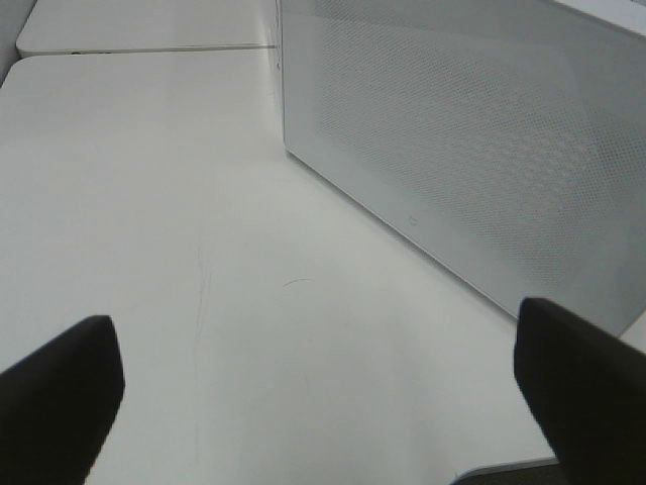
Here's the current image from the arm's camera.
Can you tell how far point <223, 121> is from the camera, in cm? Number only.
60
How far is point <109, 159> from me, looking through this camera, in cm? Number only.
55
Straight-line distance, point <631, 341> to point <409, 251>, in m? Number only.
0.20
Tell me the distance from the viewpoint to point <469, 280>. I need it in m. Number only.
0.44
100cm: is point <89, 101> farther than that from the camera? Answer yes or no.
no
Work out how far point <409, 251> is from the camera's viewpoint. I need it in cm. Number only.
48
